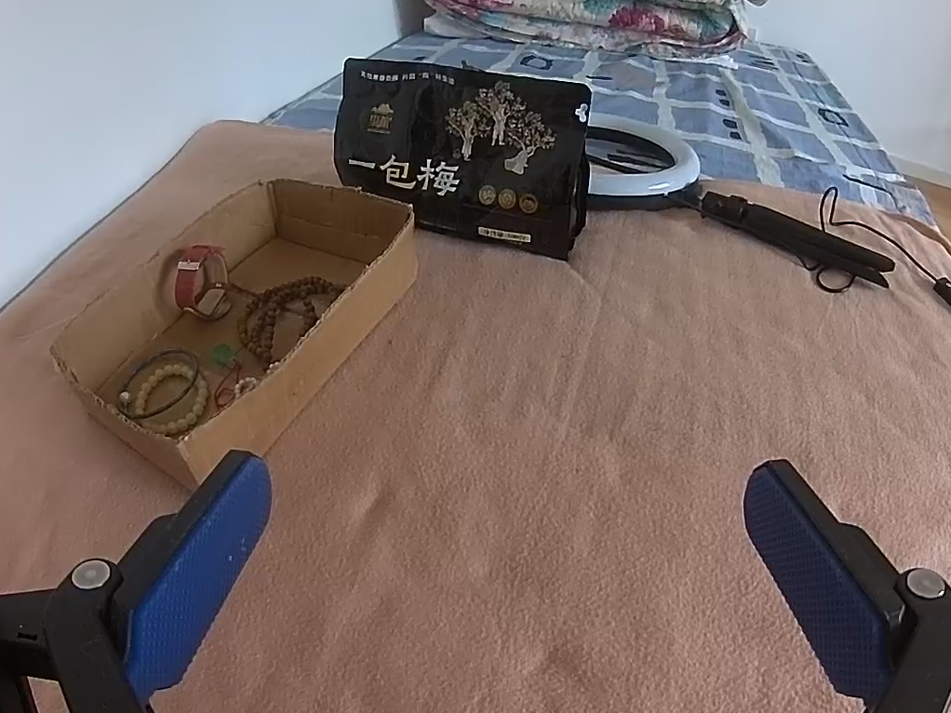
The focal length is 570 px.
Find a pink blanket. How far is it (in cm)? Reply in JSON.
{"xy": [505, 618], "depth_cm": 25.3}
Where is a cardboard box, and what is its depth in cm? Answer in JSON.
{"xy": [277, 232], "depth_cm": 50.8}
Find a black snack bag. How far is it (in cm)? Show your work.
Location: (485, 152)
Edges: (452, 234), (474, 69)
Apparent span = √((474 - 452)² + (234 - 69)²) = 166 px
Actual span ≈ 14.7 cm
Depth = focal length · actual span / apparent span = 570 · 14.7 / 166 = 50.5 cm
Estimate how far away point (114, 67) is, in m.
0.516
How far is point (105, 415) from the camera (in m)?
0.284
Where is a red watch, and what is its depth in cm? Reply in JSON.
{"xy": [200, 282], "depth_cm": 39.0}
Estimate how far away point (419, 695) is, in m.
0.218
